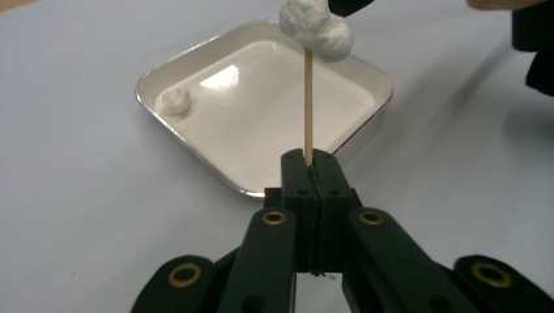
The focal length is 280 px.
[request] Determine whether pixel x=305, y=252 is positioned farther from the camera than pixel x=482, y=206.
[1] Yes [2] No
[reply] [2] No
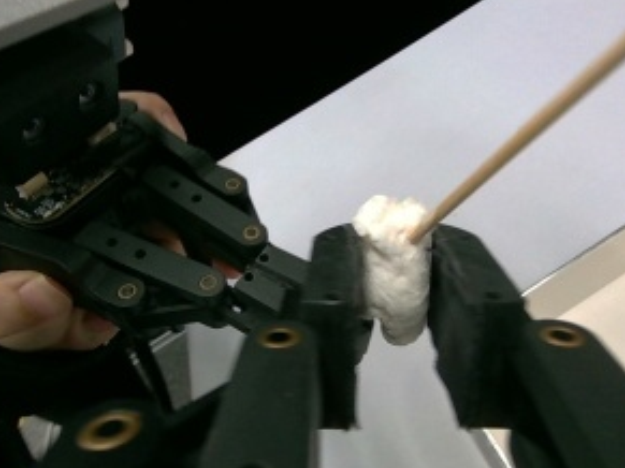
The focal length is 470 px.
[request] Determine whether pixel x=192, y=381 is positioned farther from the camera than pixel x=473, y=445.
[1] No [2] Yes
[reply] [2] Yes
